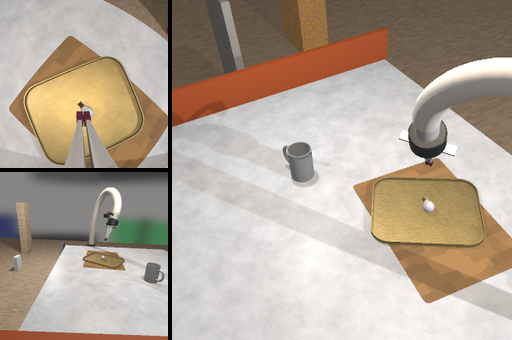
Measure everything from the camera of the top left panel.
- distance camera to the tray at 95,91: 31 cm.
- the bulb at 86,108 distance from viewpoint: 27 cm.
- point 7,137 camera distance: 28 cm.
